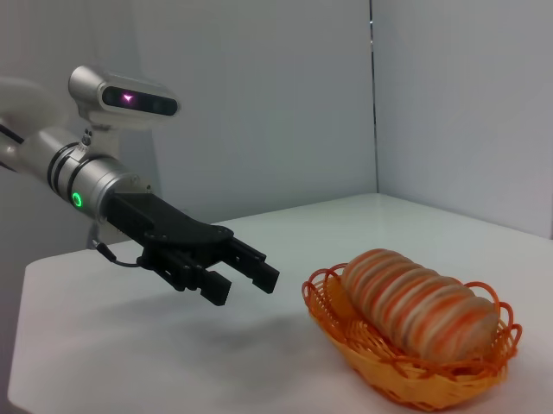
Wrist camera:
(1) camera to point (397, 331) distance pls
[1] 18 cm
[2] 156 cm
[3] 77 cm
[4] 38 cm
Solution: 4
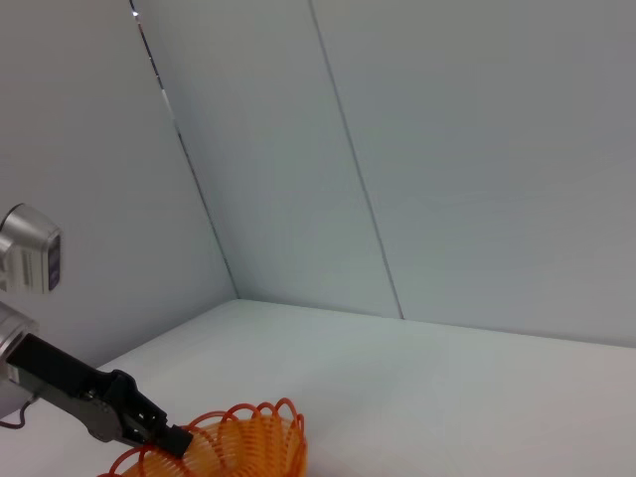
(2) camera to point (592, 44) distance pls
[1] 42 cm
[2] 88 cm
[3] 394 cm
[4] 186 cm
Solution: 1
